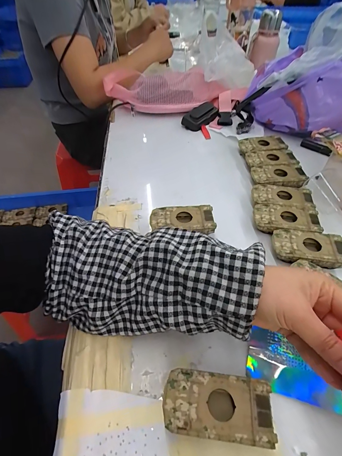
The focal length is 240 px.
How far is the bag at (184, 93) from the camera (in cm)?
65.1
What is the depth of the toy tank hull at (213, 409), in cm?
22.9
